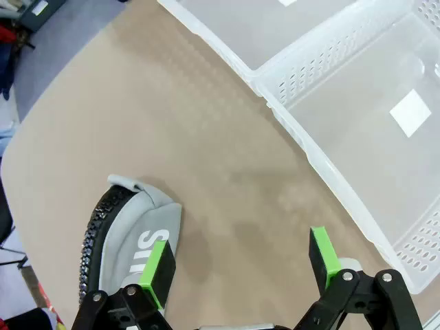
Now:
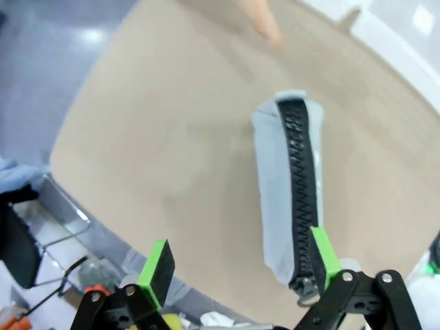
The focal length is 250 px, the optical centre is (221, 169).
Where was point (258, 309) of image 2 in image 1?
out of view
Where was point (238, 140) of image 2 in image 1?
hidden
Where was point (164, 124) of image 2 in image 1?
[66, 165]
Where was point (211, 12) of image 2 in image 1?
[137, 67]
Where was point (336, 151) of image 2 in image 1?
[199, 260]
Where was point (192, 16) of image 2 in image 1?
[121, 67]
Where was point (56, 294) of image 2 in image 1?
[16, 264]
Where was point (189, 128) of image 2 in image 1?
[79, 178]
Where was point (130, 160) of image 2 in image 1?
[40, 184]
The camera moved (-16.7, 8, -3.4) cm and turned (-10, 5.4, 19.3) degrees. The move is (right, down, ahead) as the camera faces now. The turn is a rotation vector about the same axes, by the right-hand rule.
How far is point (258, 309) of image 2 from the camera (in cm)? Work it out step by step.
Same point in image 1: out of view, so can't triangulate
Estimated depth ≈ 33.3 cm
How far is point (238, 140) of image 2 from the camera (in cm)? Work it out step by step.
Same point in image 1: hidden, so can't triangulate
Estimated depth ≈ 30.8 cm
